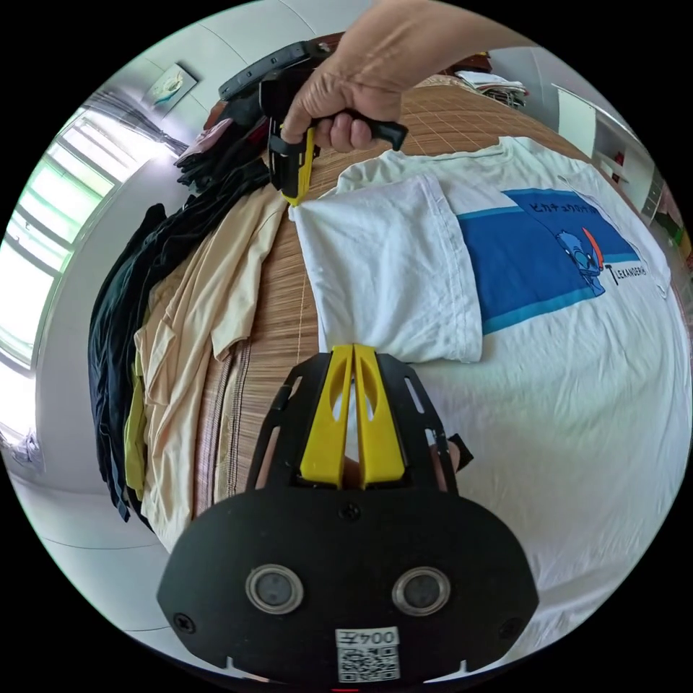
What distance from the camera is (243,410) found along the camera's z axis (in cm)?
23.7

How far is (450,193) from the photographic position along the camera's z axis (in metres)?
0.22

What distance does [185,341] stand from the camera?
11.34 inches

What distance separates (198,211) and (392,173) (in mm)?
487

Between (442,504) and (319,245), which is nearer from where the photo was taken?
(442,504)

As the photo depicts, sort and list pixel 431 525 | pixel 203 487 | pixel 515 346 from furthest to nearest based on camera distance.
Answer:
1. pixel 203 487
2. pixel 515 346
3. pixel 431 525

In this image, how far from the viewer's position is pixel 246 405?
238 millimetres

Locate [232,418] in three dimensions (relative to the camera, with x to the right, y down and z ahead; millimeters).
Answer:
(-161, 88, 241)

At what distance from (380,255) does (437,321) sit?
0.10 m

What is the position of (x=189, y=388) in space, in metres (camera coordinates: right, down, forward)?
(-0.267, 0.057, 0.272)

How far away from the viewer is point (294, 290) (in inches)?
10.22

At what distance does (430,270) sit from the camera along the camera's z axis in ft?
0.63

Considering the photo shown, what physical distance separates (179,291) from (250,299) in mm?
175

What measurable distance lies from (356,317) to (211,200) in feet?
1.97

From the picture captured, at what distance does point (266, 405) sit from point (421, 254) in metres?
0.25

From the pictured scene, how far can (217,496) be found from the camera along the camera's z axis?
21.2 cm

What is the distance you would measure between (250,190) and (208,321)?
298 millimetres

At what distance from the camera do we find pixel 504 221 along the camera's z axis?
0.599 feet

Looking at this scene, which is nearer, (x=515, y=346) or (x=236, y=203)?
(x=515, y=346)

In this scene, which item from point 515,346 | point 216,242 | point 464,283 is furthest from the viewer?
point 216,242

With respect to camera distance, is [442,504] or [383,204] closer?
[442,504]

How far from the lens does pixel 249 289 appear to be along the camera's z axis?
27.8 centimetres

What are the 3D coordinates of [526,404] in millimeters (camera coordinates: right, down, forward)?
(153, 45, 134)
